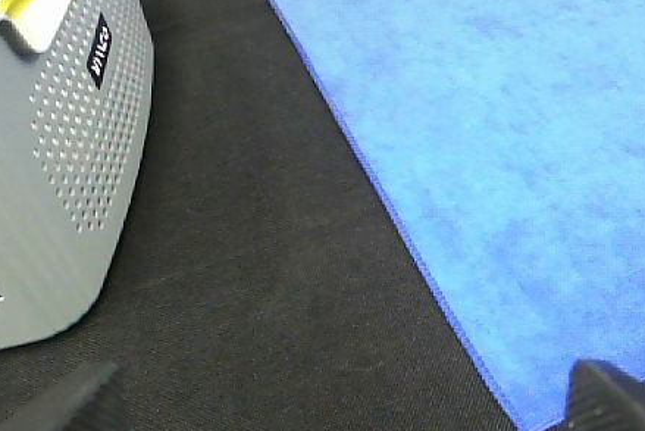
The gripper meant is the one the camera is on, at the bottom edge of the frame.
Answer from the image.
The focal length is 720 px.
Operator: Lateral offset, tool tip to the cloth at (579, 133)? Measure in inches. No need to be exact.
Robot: Right by 7 in
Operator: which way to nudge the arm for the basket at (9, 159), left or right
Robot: Left
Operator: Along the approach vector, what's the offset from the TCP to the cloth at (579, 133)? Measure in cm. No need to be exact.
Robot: Roughly 40 cm
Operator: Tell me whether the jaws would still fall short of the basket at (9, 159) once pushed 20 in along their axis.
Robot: No
